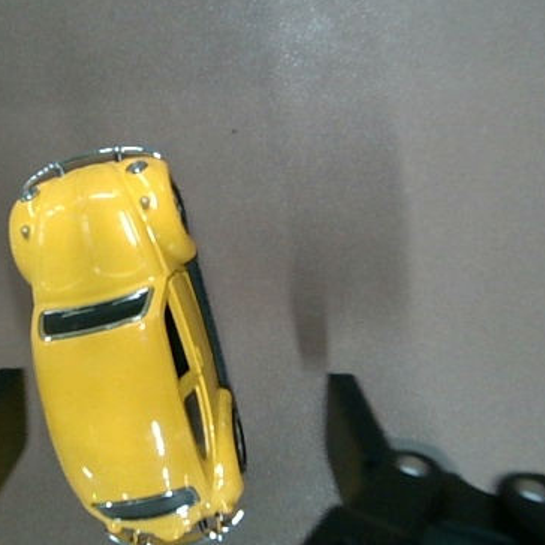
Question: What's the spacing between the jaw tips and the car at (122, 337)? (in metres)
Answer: The fingertips are 0.038 m from the car at (122, 337).

